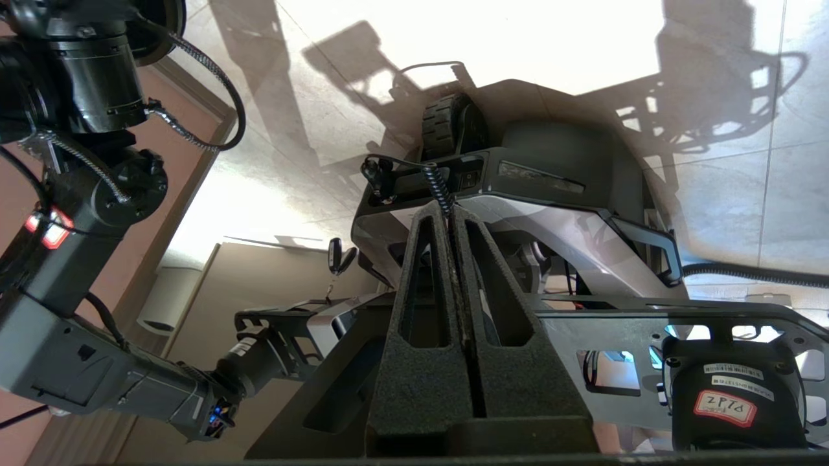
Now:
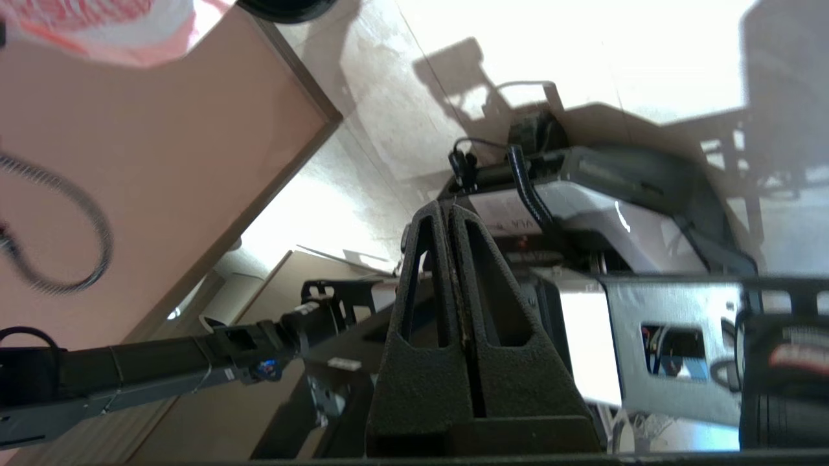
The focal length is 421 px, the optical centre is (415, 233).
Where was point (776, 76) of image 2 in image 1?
[682, 43]
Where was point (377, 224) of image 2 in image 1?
[303, 209]
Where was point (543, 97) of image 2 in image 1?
[452, 77]
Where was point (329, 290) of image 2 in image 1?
[263, 321]
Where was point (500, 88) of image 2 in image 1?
[405, 71]
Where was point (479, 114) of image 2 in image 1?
[388, 98]
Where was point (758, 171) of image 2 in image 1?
[671, 131]
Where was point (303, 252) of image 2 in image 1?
[232, 242]
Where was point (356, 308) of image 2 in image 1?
[298, 339]
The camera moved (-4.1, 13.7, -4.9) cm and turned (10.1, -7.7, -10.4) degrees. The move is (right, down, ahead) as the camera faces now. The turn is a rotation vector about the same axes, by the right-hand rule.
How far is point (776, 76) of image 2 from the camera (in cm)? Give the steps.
Match in image 1: (682, 43)
Lens distortion: small
Corrected for the turn = (682, 43) rotated by (-10.1, 7.7, 10.4) degrees = (777, 169)
Disparity in y = 169 - 76 = 93 px
Pixels from centre = 169 - 233 = -64 px
Depth = (focal length * move down - pixels from centre * move ahead) / disparity = (421 * 13.7 - (-64) * (-4.9)) / 93 = (5767.7 - 313.6) / 93 = 5454.1 / 93 = 58.6 cm
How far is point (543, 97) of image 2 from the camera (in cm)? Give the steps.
Match in image 1: (452, 77)
Lens distortion: small
Corrected for the turn = (452, 77) rotated by (-10.1, 7.7, 10.4) degrees = (527, 168)
Disparity in y = 168 - 97 = 71 px
Pixels from centre = 168 - 233 = -65 px
Depth = (focal length * move down - pixels from centre * move ahead) / disparity = (421 * 13.7 - (-65) * (-4.9)) / 71 = (5767.7 - 318.5) / 71 = 5449.2 / 71 = 76.7 cm
